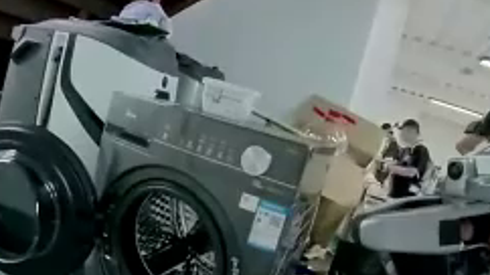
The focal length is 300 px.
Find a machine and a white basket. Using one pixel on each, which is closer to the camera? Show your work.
Machine: at (205, 201), depth ≈ 72.0 cm
White basket: at (223, 100), depth ≈ 85.7 cm
Comparison: 72.0 < 85.7
Answer: machine
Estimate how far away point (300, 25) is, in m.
2.10
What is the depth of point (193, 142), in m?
0.72
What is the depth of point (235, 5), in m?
2.21
